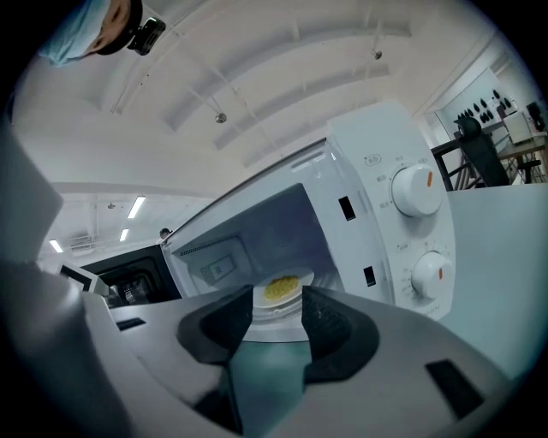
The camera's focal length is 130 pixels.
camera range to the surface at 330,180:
0.120 m.
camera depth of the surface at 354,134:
0.083 m.
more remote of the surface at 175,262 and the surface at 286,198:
The surface at 175,262.
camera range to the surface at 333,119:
0.088 m.
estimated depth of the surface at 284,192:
0.140 m.
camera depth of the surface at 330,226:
0.126 m.
